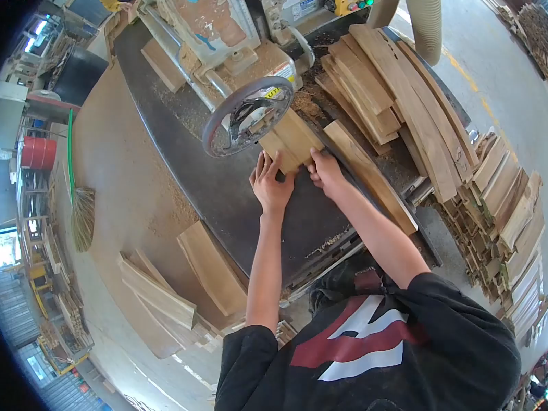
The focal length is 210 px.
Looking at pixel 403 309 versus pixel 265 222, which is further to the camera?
pixel 265 222

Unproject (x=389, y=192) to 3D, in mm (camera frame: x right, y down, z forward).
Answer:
(275, -30, 450)

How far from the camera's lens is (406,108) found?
367 millimetres

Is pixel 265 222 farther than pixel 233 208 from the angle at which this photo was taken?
No

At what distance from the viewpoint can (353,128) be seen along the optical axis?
1.668 ft

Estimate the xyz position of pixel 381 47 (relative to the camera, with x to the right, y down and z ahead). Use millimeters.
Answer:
(250, -386, 354)

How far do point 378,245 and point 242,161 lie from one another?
1.336 ft

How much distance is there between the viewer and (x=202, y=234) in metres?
0.600

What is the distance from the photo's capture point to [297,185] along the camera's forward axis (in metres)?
0.576

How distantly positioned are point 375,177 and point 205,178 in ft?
1.532

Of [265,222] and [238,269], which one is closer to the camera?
[265,222]

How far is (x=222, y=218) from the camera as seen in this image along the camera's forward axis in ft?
1.974

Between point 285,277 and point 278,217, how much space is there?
191mm

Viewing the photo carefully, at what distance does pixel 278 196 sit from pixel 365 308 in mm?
322

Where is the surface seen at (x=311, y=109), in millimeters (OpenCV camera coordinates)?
(96, -255, 512)

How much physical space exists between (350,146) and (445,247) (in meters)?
1.384

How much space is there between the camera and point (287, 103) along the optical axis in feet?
1.268

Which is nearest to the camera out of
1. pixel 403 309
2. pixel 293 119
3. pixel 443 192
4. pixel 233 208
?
pixel 403 309

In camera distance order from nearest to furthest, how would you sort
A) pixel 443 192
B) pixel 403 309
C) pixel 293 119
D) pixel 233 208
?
pixel 403 309
pixel 443 192
pixel 293 119
pixel 233 208

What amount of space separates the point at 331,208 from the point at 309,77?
0.388m

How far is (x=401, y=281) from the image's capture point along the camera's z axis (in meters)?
0.329

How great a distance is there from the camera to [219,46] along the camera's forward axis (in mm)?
314

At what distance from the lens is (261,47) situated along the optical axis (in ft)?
1.240
